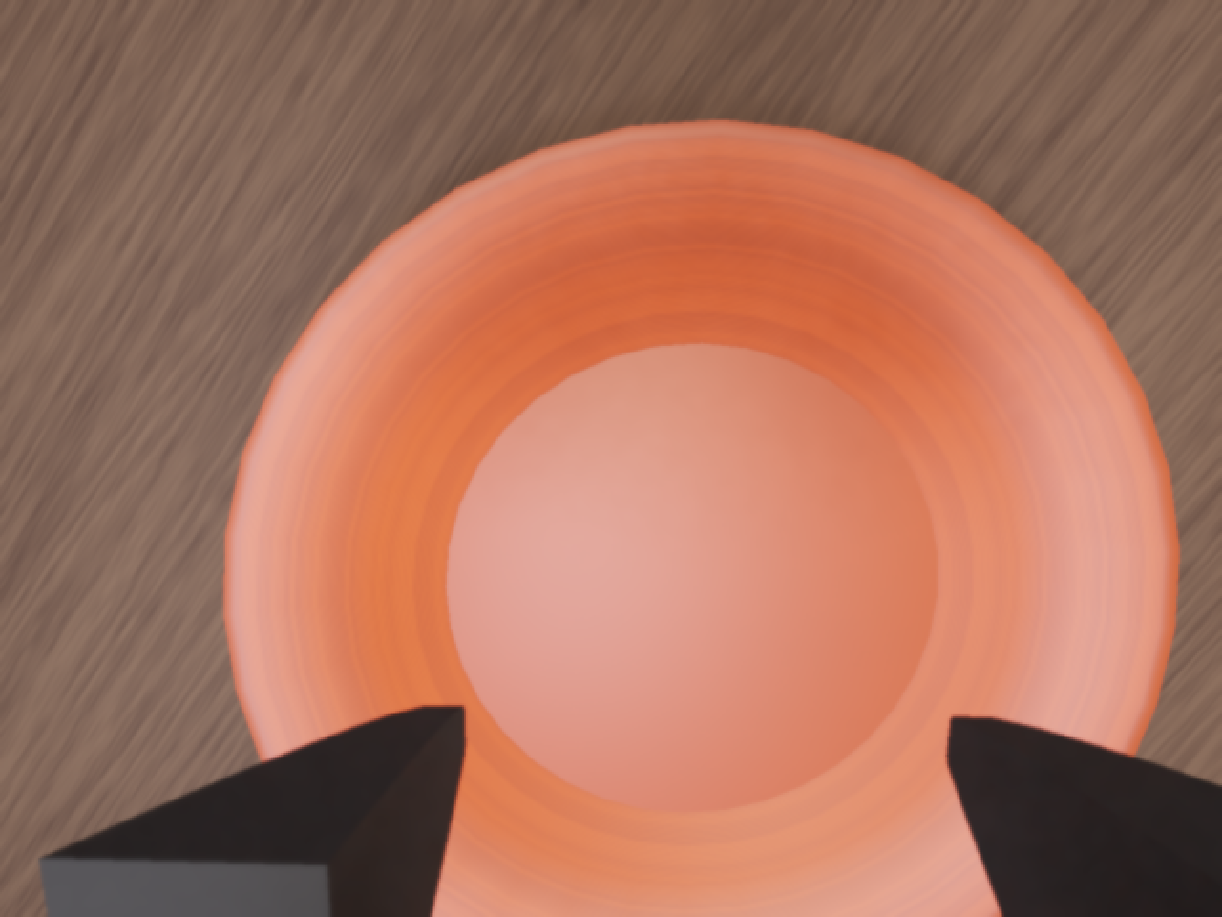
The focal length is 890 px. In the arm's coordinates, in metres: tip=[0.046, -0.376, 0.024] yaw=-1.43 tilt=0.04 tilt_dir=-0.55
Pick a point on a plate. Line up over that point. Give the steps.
Plate: at (705, 522)
Going straight down, the gripper lands at: (663, 536)
Error right in the picture ≈ 0.009 m
Error up in the picture ≈ 0.003 m
Picture right, in the arm's axes = (cos(yaw), sin(yaw)) = (cos(-1.43), sin(-1.43)) = (0.140, -0.990)
Picture up, in the arm's axes = (-sin(yaw), cos(yaw)) = (0.990, 0.140)
Move = error right × picture right + error up × picture up = 0.009 × (0.140, -0.990) + 0.003 × (0.990, 0.140) = (0.004, -0.008) m
Target = tip + move = (0.046, -0.376) + (0.004, -0.008) = (0.050, -0.384) m
Length of the move = √(0.004² + (-0.008)²) = 0.009 m
Lined up before moving (within 0.02 m)? 0.009 < 0.02, so yes
